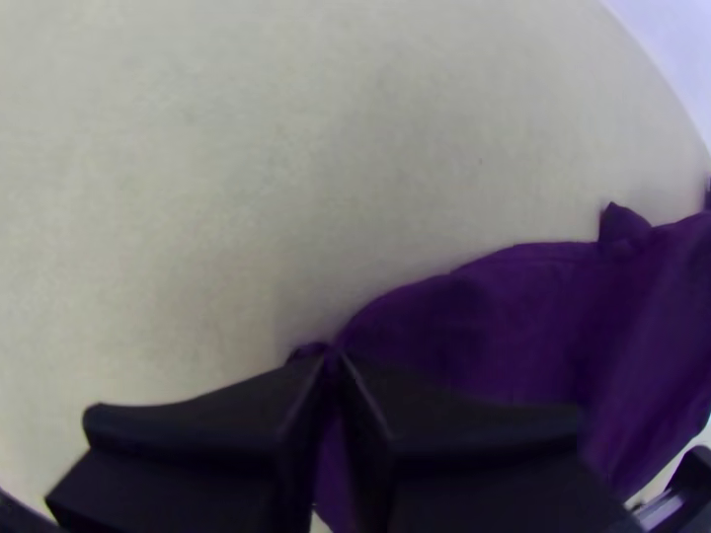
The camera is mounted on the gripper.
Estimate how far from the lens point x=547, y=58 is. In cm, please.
16.7
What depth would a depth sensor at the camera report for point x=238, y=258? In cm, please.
12.2
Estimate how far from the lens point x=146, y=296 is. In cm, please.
11.2
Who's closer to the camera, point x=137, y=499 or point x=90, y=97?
point x=137, y=499
